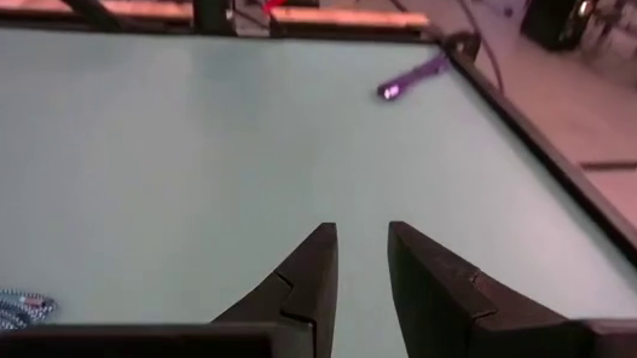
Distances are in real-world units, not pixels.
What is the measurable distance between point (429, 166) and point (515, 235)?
0.108 meters

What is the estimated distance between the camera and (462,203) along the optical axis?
0.362 metres

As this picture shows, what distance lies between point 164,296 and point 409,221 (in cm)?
20.0

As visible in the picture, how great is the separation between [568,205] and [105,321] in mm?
402

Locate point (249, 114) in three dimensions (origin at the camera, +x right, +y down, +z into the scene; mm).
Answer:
(-77, -74, 448)

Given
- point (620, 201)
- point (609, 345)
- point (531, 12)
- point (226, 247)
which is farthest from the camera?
point (531, 12)

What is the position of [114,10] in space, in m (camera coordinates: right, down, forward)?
(-0.318, -0.264, 0.618)

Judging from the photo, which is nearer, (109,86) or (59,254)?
(59,254)

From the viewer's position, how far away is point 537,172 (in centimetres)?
40.9

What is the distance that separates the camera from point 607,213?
0.348 metres

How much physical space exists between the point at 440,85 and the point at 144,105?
38.6 centimetres

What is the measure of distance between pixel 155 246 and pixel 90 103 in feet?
0.761

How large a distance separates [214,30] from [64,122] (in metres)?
0.269

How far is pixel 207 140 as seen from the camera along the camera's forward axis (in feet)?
1.327

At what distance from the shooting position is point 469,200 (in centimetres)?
36.7

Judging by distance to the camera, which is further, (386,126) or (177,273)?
(386,126)

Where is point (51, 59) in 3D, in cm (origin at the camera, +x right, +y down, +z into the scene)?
(-33.9, -15.2, 50.6)

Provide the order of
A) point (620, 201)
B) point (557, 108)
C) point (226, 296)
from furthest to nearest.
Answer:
1. point (557, 108)
2. point (620, 201)
3. point (226, 296)

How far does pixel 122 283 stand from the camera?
0.896ft

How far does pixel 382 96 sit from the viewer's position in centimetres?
50.8

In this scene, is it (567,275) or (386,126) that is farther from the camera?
(386,126)

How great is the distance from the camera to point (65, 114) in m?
0.421

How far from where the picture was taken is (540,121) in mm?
2098
